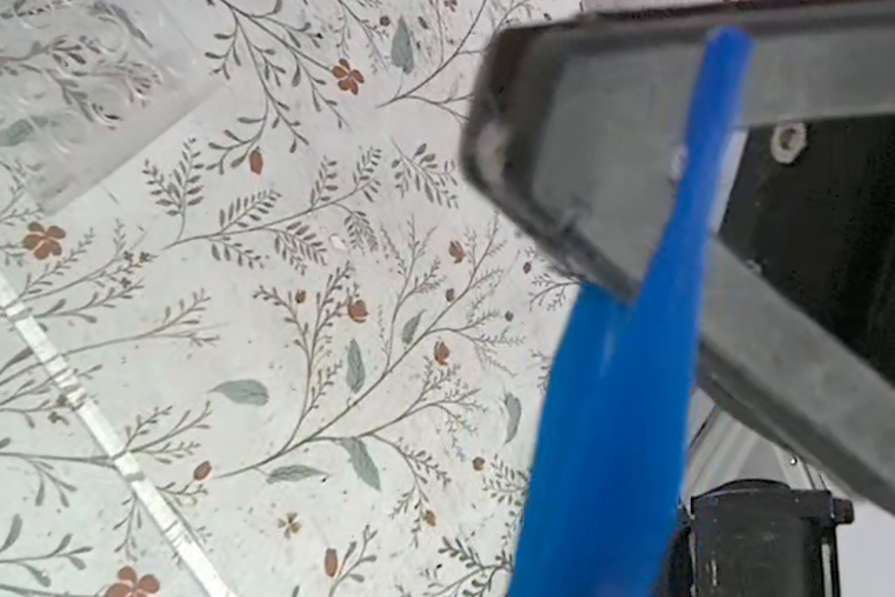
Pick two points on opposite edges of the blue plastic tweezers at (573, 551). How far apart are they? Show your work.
Real size ≈ 1.4 cm
Endpoints: (521, 540), (661, 570)
Apparent size = √((661 - 521)² + (570 - 540)²) = 143 px
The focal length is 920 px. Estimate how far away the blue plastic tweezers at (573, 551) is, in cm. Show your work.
Depth = focal length × real size / apparent size = 920 × 1.4 / 143 = 9.0 cm
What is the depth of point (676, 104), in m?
0.089
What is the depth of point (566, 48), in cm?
8.5
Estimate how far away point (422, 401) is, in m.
0.464
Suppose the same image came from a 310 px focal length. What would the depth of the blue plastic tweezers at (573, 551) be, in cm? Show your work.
Depth = focal length × real size / apparent size = 310 × 1.4 / 143 = 3.0 cm
